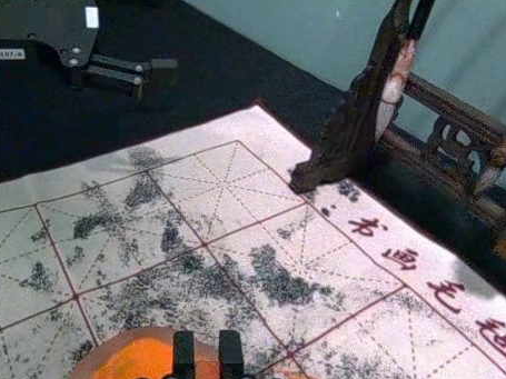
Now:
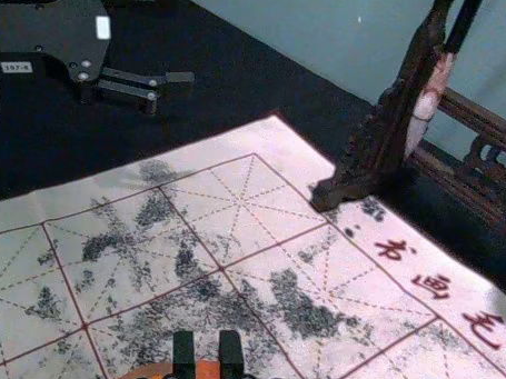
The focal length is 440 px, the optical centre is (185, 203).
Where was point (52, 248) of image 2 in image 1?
[45, 227]
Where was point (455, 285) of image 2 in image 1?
[422, 257]
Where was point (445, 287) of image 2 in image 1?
[413, 259]
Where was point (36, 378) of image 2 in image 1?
[30, 343]
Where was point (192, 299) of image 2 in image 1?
[177, 272]
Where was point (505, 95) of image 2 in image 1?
[471, 83]
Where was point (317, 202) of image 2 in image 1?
[296, 184]
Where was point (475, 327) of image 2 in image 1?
[438, 294]
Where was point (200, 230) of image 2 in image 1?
[185, 210]
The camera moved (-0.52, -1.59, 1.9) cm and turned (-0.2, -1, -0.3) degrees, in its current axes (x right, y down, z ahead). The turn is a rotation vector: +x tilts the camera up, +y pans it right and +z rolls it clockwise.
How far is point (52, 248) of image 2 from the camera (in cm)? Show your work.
In image 1: (45, 227)
Lens distortion: small
Corrected for the turn = (45, 227) rotated by (0.2, 1, 0.3) degrees = (53, 225)
Shift in y = 225 - 248 = -23 px
Pixels from centre = 225 - 203 = 22 px
Depth = (focal length · move down - pixels from centre · move ahead) / shift = (440 · (-1.59) - 22 · 1.9) / (-23) = (-699.6 - 41.8) / (-23) = -741.4 / (-23) = 32.2 cm
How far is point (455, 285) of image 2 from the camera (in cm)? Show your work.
In image 1: (422, 257)
Lens distortion: small
Corrected for the turn = (422, 257) rotated by (0.2, 1, 0.3) degrees = (432, 257)
Shift in y = 257 - 285 = -28 px
Pixels from centre = 257 - 203 = 54 px
Depth = (focal length · move down - pixels from centre · move ahead) / shift = (440 · (-1.59) - 54 · 1.9) / (-28) = (-699.6 - 102.6) / (-28) = -802.2 / (-28) = 28.7 cm
